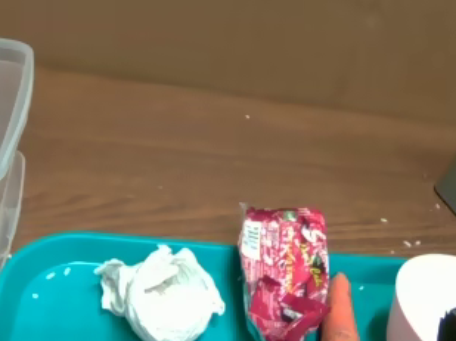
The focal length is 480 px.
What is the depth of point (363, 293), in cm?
36.2
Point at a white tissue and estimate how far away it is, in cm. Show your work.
Position in the image: (158, 291)
Endpoints: (136, 264), (193, 340)
Size in pixels = √((193 - 136)² + (340 - 264)²) = 95 px
Actual size ≈ 5.4 cm
Distance from the camera = focal length · actual size / size in pixels = 480 · 5.4 / 95 = 27.3 cm
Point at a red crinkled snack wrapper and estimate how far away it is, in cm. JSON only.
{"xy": [284, 239], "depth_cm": 34.6}
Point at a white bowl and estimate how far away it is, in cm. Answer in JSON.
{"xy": [443, 282], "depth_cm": 33.8}
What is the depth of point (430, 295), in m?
0.313
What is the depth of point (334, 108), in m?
0.680
